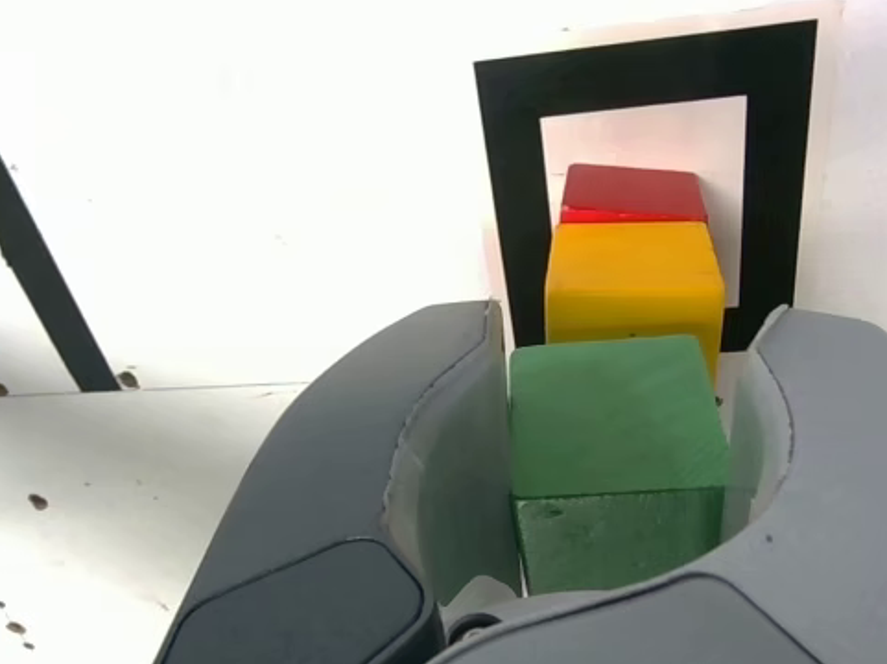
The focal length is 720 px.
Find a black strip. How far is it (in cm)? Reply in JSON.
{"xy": [21, 229], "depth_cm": 26.5}
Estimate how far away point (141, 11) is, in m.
0.218
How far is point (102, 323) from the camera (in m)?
0.284
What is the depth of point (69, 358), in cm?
29.6
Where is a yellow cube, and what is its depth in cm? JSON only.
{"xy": [624, 279], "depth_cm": 17.5}
